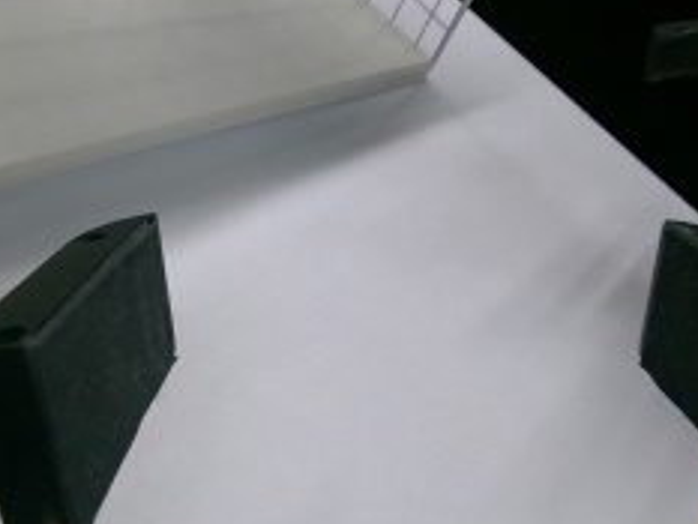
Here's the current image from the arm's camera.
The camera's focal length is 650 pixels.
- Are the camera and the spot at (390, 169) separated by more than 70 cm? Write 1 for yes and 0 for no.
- 0
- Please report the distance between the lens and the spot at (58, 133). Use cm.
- 27.6 cm
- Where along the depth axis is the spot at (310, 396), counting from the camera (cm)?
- 26.1 cm
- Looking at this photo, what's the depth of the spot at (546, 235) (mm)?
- 401 mm
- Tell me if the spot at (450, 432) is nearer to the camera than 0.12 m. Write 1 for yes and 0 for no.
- 0
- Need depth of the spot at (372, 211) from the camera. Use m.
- 0.349 m
